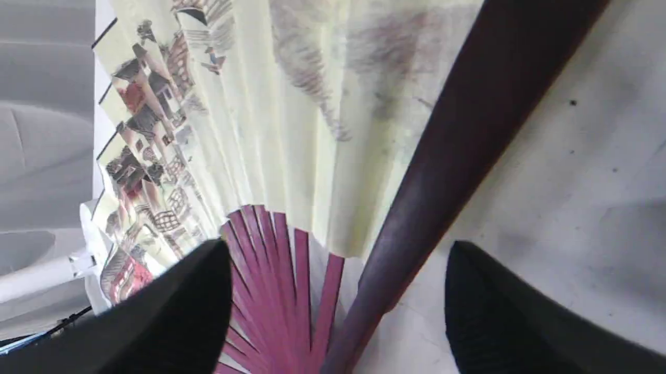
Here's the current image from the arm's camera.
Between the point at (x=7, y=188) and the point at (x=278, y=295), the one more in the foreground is the point at (x=278, y=295).
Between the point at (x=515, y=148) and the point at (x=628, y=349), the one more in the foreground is the point at (x=628, y=349).
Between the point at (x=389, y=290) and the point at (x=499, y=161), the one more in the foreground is the point at (x=499, y=161).
